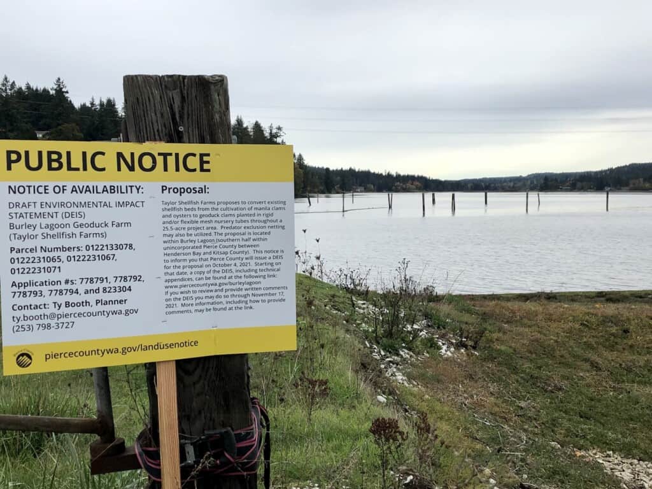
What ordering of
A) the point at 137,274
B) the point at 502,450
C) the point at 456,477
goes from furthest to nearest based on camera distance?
the point at 502,450 > the point at 456,477 > the point at 137,274

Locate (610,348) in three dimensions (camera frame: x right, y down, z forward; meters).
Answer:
(5.25, 1.92, 9.20)

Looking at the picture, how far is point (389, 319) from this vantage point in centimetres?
911

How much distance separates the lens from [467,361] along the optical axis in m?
8.29

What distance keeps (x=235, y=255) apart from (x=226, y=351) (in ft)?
1.33

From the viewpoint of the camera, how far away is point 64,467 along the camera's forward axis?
317 centimetres

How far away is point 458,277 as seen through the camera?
18.7 meters

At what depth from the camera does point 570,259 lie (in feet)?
79.5

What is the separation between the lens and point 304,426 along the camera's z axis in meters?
4.31

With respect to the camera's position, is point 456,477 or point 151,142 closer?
point 151,142

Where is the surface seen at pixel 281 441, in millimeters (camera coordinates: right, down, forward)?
(-370, 1625, 4102)

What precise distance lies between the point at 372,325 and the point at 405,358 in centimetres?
138

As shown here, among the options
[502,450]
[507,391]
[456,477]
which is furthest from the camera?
[507,391]

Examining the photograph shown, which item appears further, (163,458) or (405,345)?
(405,345)

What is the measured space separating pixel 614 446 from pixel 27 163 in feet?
20.7

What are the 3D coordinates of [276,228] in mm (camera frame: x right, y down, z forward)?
(-214, -70, 2160)

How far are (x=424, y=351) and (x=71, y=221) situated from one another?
728 centimetres

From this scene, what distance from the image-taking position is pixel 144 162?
6.55 feet

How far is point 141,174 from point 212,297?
0.57 m

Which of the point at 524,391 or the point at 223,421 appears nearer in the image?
the point at 223,421

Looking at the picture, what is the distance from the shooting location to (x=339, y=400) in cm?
509

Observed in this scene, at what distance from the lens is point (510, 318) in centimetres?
1157

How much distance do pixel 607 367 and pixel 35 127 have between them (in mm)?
75240
